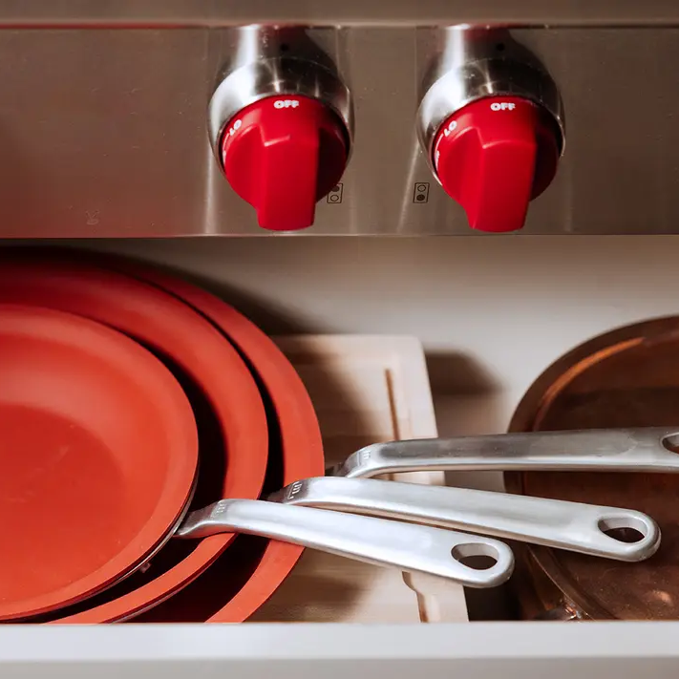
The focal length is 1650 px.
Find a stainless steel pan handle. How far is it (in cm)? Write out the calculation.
Location: (489, 513)
Endpoints: (273, 495), (658, 539)
Size in pixels = √((658 − 273)² + (539 − 495)²) = 388 px
Physical size ≈ 18.5 cm
Distance from the camera = focal length × physical size ÷ size in pixels = 1650 × 18.5 ÷ 388 = 78.7 cm
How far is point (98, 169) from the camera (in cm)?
76.2
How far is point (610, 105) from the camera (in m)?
0.738
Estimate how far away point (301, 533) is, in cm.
78.1
